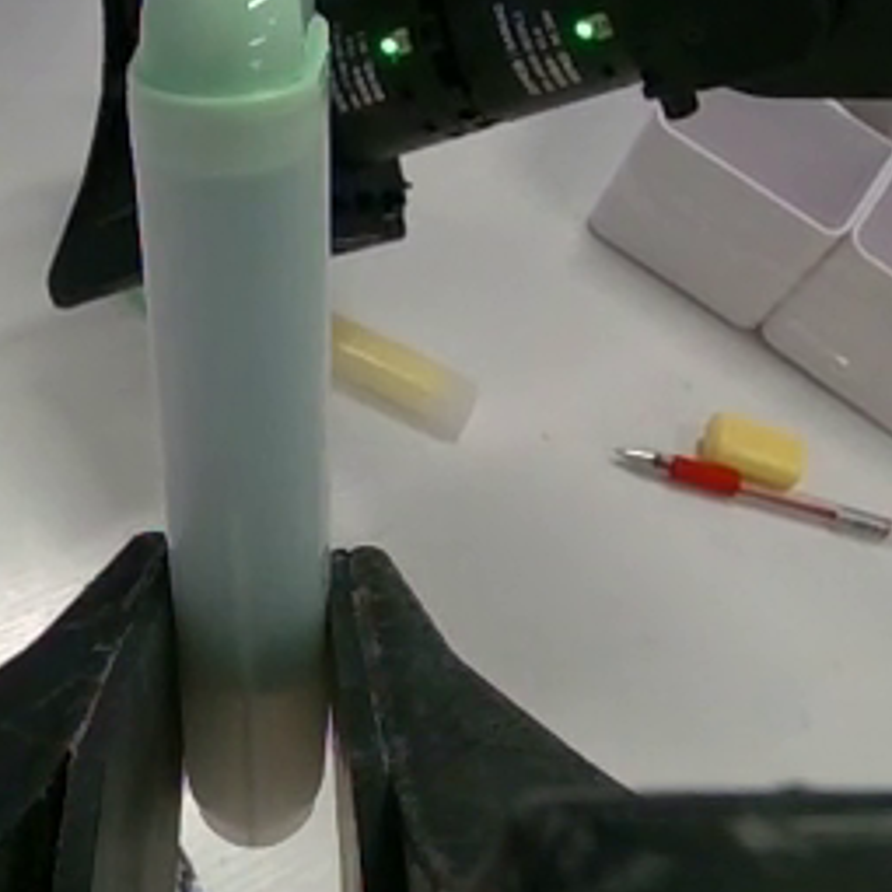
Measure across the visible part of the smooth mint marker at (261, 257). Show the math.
Physical size ≈ 1.3 cm
Endpoints: (145, 257), (327, 257)
Size in the image = 327 - 145 = 182 px
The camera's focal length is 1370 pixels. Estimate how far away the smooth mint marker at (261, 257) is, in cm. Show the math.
Depth = focal length * physical size / size in the image = 1370 * 1.3 / 182 = 9.8 cm
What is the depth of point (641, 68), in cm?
36.1
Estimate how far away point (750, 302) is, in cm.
60.6
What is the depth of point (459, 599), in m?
0.49
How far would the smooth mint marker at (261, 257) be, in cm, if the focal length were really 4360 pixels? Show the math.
Depth = focal length * physical size / size in the image = 4360 * 1.3 / 182 = 31.1 cm
